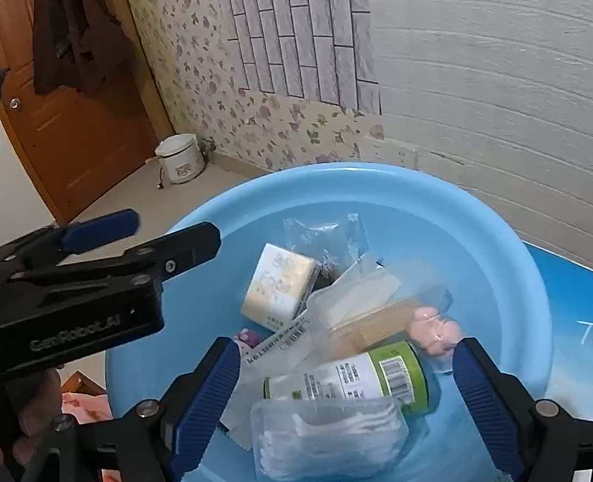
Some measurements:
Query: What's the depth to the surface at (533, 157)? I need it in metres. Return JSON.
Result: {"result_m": 0.55}
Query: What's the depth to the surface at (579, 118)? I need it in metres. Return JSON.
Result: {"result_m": 0.42}
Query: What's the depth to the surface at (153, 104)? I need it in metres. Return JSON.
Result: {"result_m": 1.89}
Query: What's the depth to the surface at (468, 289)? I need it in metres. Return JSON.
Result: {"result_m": 0.19}
